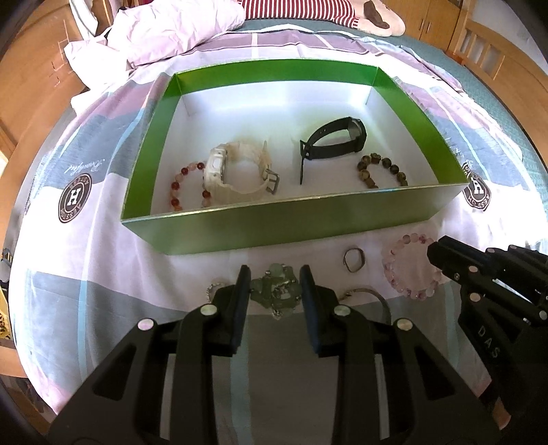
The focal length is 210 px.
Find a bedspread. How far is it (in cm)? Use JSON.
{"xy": [101, 291], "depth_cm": 14.1}
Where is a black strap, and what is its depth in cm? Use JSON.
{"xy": [311, 152], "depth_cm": 20.4}
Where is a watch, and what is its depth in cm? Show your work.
Location: (223, 193)
Edges: (203, 176), (270, 167)
Apparent span = √((270 − 203)² + (176 − 167)²) = 68 px
True span ≈ 5.9 cm
Depth = focal length × true span ÷ apparent span = 210 × 5.9 ÷ 68 = 18.2 cm
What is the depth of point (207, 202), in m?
0.191
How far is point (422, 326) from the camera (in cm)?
13.9
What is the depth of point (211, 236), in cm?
14.2
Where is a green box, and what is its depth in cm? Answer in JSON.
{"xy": [248, 224], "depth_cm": 13.3}
